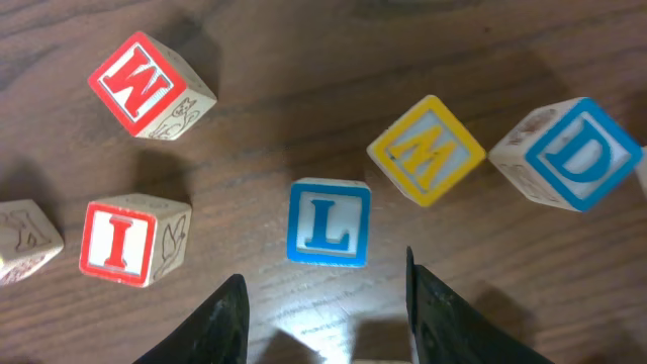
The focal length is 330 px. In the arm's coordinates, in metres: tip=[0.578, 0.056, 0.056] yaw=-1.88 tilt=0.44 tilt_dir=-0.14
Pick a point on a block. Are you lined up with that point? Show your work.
Block: at (145, 82)
Where the gripper would land: (326, 274)
Offset right in the image ≈ -0.071 m
Offset up in the image ≈ 0.072 m
Image right, in the arm's axes = (cos(yaw), sin(yaw)) = (cos(-1.88), sin(-1.88)) = (-0.304, -0.953)
Image up, in the arm's axes = (-sin(yaw), cos(yaw)) = (0.953, -0.304)
Move = offset right × image right + offset up × image up = -0.071 × (-0.304, -0.953) + 0.072 × (0.953, -0.304) = (0.090, 0.046) m
Goal = tip + move = (0.578, 0.056) + (0.090, 0.046) = (0.668, 0.102) m
Length of the move = √(0.090² + 0.046²) = 0.101 m
Lined up (within 0.02 m)? 0.101 ≥ 0.02, so no
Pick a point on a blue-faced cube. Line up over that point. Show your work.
Blue-faced cube: at (329, 201)
Where the gripper would land: (326, 274)
Offset right in the image ≈ 0.001 m
Offset up in the image ≈ 0.027 m
Image right, in the arm's axes = (cos(yaw), sin(yaw)) = (cos(-1.88), sin(-1.88)) = (-0.304, -0.953)
Image up, in the arm's axes = (-sin(yaw), cos(yaw)) = (0.953, -0.304)
Move = offset right × image right + offset up × image up = 0.001 × (-0.304, -0.953) + 0.027 × (0.953, -0.304) = (0.025, -0.009) m
Goal = tip + move = (0.578, 0.056) + (0.025, -0.009) = (0.603, 0.047) m
Length of the move = √(0.025² + (-0.009)²) = 0.027 m
Lined up to begin with (within 0.02 m)? 0.027 ≥ 0.02, so no
